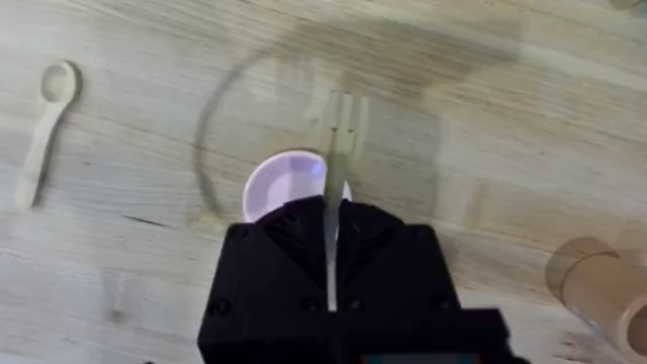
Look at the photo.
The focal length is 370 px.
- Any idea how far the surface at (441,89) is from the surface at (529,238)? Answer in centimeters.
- 14.0 centimeters.
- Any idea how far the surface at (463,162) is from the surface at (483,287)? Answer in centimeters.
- 10.7 centimeters.
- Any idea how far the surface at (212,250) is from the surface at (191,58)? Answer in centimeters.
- 14.2 centimeters.
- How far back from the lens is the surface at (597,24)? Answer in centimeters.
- 26.2 centimeters.
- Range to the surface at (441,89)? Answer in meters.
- 0.267 meters.
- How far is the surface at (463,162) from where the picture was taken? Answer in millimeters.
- 279 millimeters.
